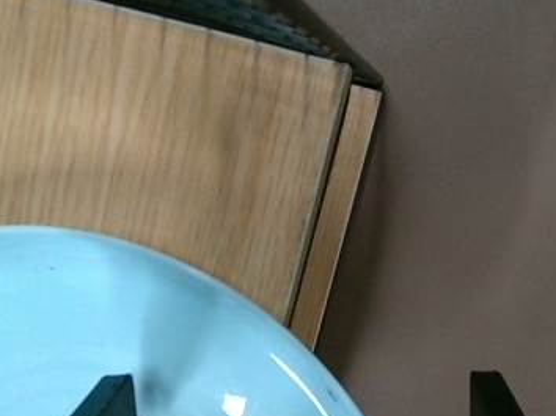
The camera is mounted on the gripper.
* **end effector centering move for the plate at pixel (x=24, y=321):** 7 centimeters left, 2 centimeters up
* **TCP lateral offset to the rack at pixel (x=73, y=99):** 6 centimeters left
